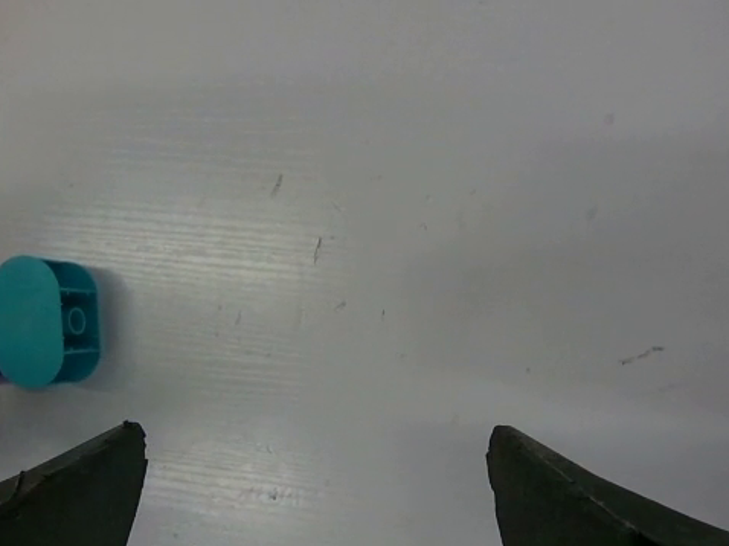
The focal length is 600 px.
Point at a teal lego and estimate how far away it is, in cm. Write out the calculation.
Pixel: (43, 298)
Edge pixels: (41, 259), (49, 384)
Span in the image = √((49 − 41)² + (384 − 259)²) = 125 px
Actual span ≈ 5.9 cm
Distance = focal length × actual span ÷ span in the image = 600 × 5.9 ÷ 125 = 28.3 cm
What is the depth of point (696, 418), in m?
0.254
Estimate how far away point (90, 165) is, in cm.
30.3
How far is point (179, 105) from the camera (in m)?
0.291
